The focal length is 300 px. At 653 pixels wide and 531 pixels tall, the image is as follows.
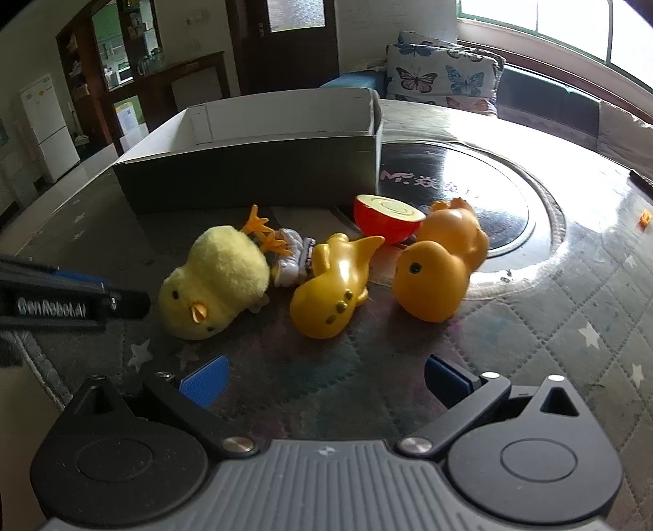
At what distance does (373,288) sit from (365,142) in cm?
11.6

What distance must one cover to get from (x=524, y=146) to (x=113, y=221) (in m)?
0.608

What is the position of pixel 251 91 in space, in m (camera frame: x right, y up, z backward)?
(-0.611, 1.553, -2.075)

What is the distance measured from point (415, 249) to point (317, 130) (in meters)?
0.303

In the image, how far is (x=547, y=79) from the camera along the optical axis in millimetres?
1111

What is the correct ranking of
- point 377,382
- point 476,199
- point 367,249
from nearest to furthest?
1. point 377,382
2. point 367,249
3. point 476,199

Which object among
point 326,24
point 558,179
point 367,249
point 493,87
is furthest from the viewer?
point 326,24

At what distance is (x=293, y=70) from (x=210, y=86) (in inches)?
28.69

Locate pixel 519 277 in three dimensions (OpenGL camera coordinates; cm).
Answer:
(15.1, 0.4, -20.3)

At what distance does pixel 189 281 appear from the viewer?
0.158 meters

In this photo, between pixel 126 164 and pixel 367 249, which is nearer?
pixel 367 249

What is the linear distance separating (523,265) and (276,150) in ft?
0.736

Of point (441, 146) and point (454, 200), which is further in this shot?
point (441, 146)

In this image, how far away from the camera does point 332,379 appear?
16.4 centimetres

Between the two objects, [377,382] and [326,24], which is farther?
[326,24]

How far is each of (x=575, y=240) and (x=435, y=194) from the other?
0.523ft

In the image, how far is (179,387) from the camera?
0.084 metres

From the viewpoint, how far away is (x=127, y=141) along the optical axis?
2.856 m

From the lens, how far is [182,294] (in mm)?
157

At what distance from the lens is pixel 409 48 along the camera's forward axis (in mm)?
1203

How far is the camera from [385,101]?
0.529 metres

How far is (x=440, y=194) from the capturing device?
0.943ft

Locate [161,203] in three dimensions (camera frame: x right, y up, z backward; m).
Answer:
(-0.177, 0.085, -0.284)
